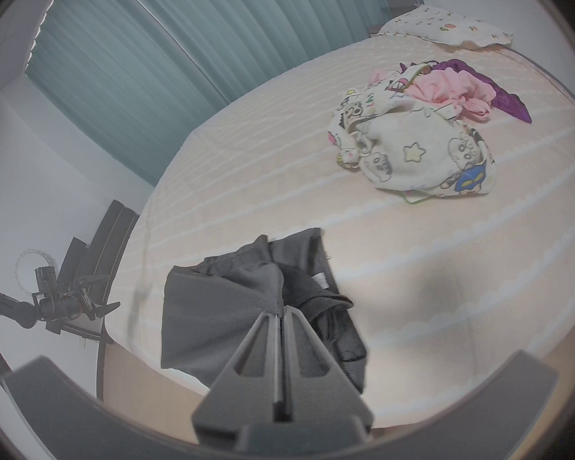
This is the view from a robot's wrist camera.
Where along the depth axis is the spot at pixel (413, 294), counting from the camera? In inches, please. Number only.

5.9

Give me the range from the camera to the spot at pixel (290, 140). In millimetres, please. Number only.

378

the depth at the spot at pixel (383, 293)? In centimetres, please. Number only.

16.5

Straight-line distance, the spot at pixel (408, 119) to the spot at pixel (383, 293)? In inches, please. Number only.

7.3

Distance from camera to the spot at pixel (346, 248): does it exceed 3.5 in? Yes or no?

yes

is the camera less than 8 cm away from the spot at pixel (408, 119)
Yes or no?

no

